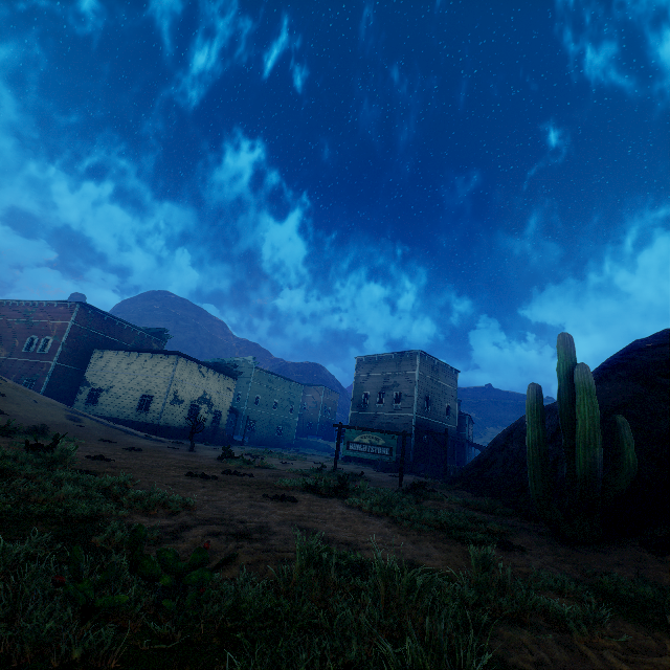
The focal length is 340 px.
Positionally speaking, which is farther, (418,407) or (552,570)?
(418,407)

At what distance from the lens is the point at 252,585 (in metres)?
2.65

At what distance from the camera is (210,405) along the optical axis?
3494cm

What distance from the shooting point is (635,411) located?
27.1 ft

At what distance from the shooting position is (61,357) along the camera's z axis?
103 feet

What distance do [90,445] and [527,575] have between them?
44.7ft

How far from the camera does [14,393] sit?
658 inches

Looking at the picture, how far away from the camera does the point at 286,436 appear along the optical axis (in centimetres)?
5638

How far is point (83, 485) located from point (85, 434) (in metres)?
12.3

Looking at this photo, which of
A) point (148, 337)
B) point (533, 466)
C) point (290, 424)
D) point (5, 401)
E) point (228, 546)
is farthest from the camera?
point (290, 424)

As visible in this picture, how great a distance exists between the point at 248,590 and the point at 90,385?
3697cm

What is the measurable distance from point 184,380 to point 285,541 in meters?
30.3

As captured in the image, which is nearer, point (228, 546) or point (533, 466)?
point (228, 546)

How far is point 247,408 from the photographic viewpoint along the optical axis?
50.2m

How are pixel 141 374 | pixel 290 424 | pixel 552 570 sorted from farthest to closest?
pixel 290 424
pixel 141 374
pixel 552 570

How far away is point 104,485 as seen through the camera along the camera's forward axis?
5441 millimetres

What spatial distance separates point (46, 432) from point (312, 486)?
33.9ft

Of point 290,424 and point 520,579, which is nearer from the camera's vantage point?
point 520,579

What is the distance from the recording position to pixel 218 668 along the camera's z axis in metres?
1.71

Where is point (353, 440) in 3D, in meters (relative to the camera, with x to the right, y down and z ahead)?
(0.82, 4.70, 14.95)

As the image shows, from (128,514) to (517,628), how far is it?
4202 millimetres

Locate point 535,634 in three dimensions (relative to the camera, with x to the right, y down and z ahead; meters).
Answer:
(1.55, 2.31, 2.58)

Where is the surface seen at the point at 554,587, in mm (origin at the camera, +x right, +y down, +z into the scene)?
(2421, 2790, 3697)
